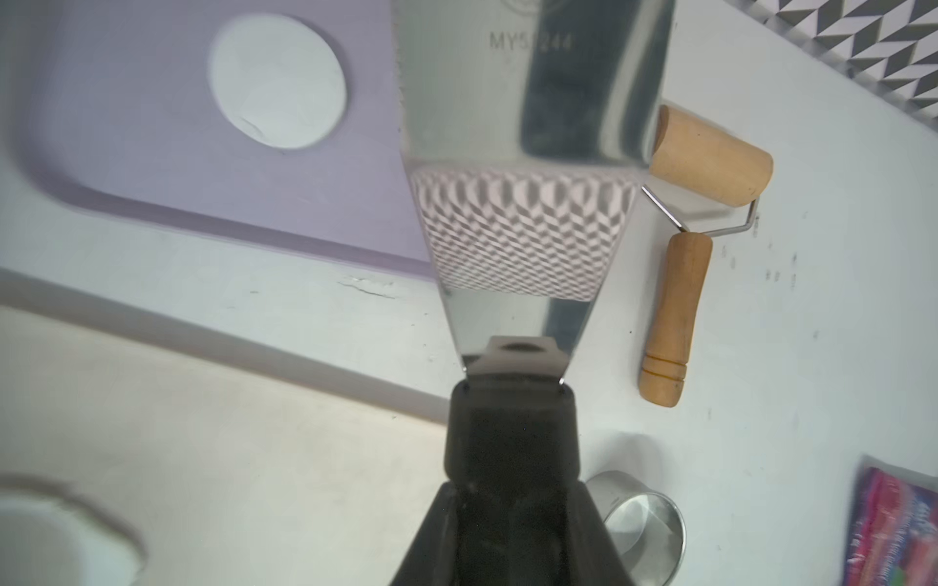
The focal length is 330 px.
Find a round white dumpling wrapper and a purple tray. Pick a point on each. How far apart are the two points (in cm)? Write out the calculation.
Round white dumpling wrapper: at (277, 81), depth ≈ 18.5 cm
Purple tray: at (151, 151), depth ≈ 16.6 cm
Gap across the image ≈ 6.9 cm
Depth gap = 18.5 - 16.6 = 1.9 cm
Distance = sqrt(gap across the image^2 + depth gap^2) = sqrt(6.9^2 + 1.9^2) = 7.2 cm
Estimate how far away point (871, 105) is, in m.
0.342
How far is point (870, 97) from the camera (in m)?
0.339
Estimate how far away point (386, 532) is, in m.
0.201
